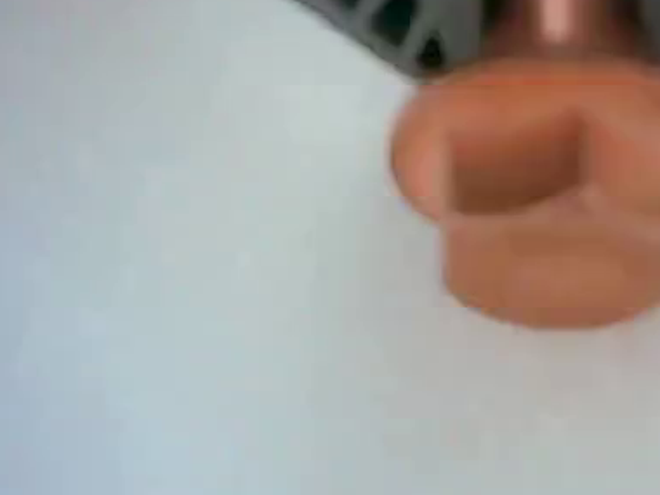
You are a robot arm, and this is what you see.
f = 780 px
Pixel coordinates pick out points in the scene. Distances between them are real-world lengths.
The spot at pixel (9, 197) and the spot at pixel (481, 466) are 4.0in apart.
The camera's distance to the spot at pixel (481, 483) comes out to 6.2in.
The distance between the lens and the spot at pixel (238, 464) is 5.9in.
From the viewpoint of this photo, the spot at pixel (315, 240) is 5.3in away.
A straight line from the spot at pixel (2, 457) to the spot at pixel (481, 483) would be 3.6in long.
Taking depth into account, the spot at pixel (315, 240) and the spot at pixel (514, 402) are 2.1in apart.
